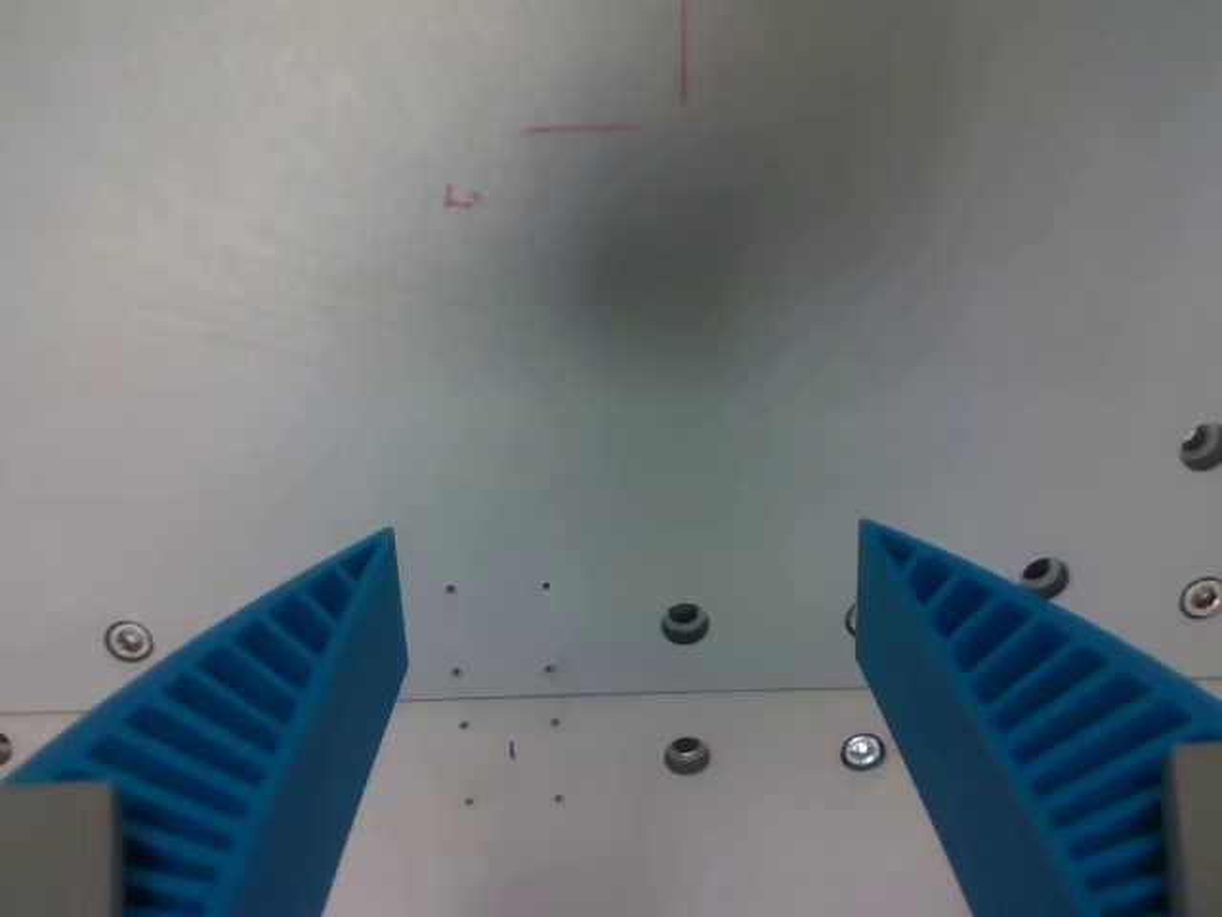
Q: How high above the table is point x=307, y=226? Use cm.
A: about 0.0 cm
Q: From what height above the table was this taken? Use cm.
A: about 38.7 cm
